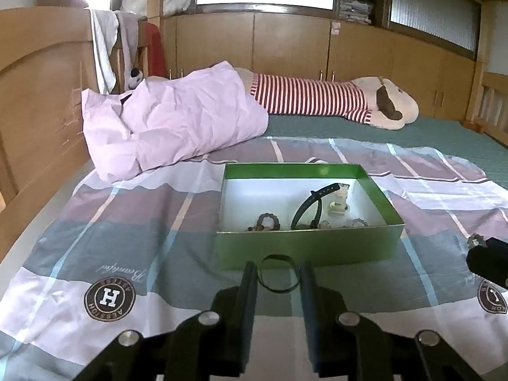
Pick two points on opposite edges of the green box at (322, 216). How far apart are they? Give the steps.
Actual size ≈ 30.9 cm
Edges: (219, 216), (399, 216)
Size in pixels = 399 - 219 = 180 px
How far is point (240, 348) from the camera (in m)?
0.07
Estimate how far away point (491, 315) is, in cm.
28.6
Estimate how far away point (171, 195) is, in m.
0.52
